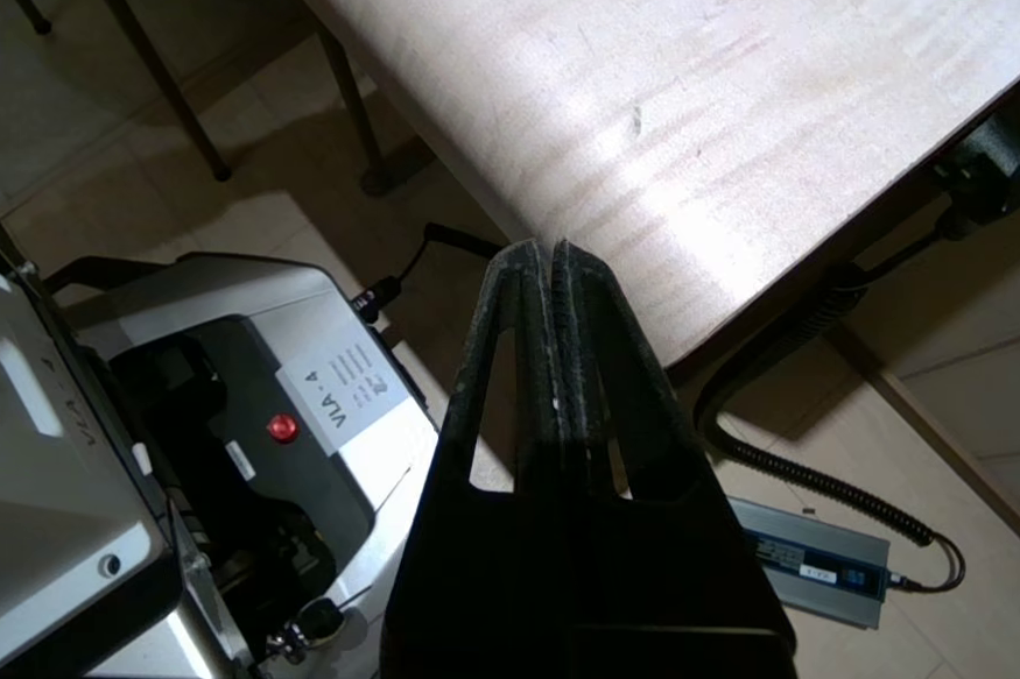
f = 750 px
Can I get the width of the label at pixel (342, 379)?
The label at pixel (342, 379) has a width of 9.3 cm.
